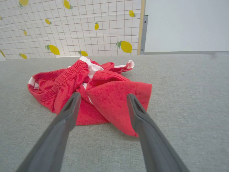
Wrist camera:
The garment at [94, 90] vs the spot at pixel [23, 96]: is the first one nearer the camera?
yes
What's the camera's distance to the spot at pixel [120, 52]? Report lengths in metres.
0.903 metres
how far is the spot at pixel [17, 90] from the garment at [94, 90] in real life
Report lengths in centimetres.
23.3 centimetres
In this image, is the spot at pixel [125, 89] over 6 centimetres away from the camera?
yes
